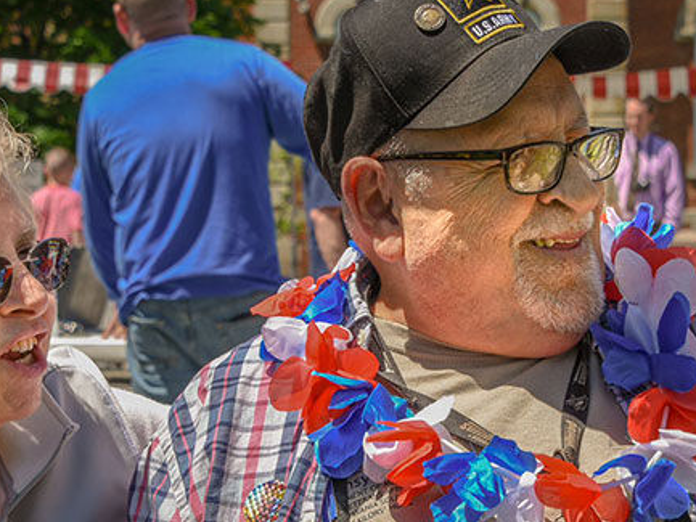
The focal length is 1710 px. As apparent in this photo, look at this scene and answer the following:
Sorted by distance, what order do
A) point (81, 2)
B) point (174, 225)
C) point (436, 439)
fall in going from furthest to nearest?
point (81, 2)
point (174, 225)
point (436, 439)

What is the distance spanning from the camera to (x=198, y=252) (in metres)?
5.87

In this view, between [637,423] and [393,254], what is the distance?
1.59 feet

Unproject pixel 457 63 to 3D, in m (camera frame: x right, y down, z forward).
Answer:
(0.17, -0.30, 2.62)

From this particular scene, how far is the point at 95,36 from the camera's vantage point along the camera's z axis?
76.6 ft

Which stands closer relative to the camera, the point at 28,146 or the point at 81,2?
the point at 28,146

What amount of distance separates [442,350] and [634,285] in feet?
1.04

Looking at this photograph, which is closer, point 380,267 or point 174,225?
point 380,267

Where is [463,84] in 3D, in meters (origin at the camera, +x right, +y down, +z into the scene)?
(0.17, -0.27, 2.60)

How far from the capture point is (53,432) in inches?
102

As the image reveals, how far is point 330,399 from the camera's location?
2560mm

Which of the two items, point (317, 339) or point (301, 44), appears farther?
point (301, 44)

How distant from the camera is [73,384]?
2721 mm

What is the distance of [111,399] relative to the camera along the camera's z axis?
2.79 m

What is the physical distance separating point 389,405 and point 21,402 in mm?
533

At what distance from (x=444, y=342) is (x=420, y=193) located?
24 cm

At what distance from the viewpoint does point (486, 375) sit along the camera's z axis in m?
2.64

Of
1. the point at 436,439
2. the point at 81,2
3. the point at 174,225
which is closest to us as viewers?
the point at 436,439

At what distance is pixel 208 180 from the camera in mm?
5870

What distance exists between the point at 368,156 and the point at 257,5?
960 inches

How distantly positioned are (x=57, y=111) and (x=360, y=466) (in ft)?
70.6

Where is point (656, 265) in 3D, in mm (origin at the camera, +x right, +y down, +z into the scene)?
(479, 7, 2643)

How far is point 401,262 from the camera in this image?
8.83 ft
